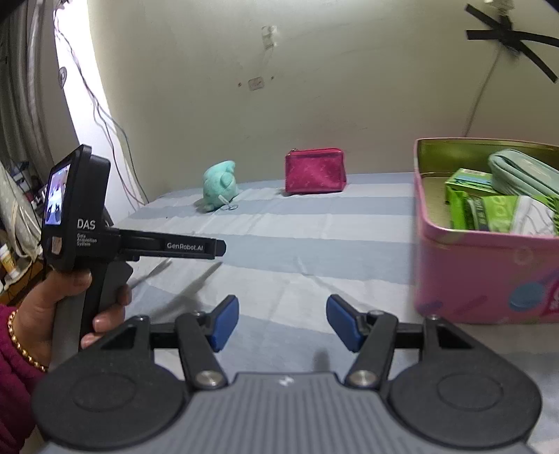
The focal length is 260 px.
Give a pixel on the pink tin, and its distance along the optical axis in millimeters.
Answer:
(482, 272), 120 millimeters

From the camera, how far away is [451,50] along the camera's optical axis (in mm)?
278

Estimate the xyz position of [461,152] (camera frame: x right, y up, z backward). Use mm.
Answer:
(279, 140, -328)

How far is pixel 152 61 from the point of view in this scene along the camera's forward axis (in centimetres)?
50.5

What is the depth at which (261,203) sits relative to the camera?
0.442 metres

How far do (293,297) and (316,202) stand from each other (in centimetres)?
20.0

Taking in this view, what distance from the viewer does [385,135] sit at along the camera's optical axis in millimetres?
421

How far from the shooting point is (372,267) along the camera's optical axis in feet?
0.748

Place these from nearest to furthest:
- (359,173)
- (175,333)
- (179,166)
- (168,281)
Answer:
(175,333) < (168,281) < (359,173) < (179,166)

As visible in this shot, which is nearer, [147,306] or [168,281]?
[147,306]

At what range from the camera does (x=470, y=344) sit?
6.2 cm

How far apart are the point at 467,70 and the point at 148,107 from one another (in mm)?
767

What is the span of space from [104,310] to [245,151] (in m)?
0.467

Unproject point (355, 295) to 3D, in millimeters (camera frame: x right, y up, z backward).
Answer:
(56, -44, -204)

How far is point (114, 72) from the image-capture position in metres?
0.566

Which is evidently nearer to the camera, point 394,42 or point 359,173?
point 394,42

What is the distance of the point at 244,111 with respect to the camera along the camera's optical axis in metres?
0.507

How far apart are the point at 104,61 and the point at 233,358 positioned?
37.93 inches
